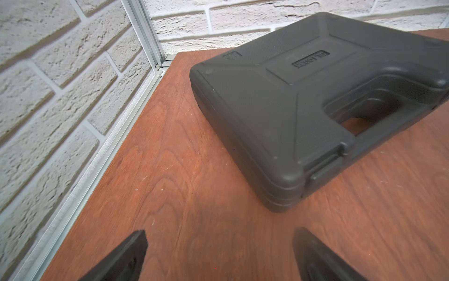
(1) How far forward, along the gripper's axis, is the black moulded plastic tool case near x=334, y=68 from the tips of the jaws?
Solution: 4.2 inches
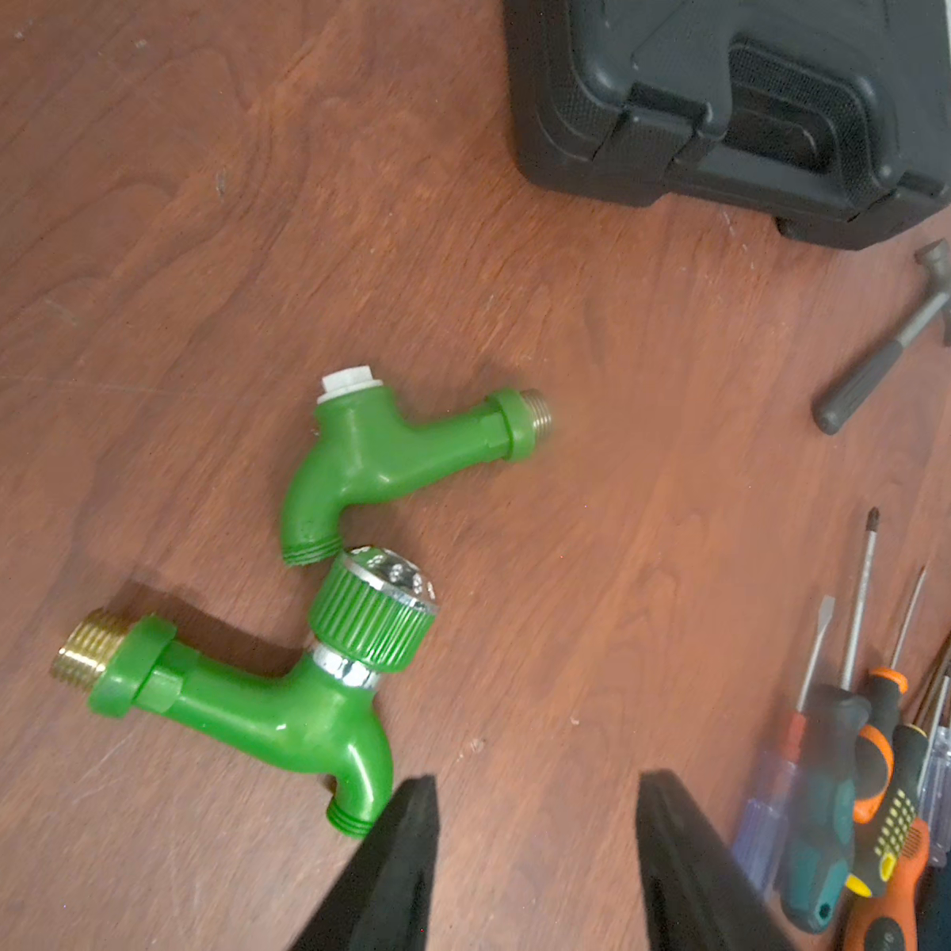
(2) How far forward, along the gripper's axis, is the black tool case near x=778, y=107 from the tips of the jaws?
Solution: 9.1 inches
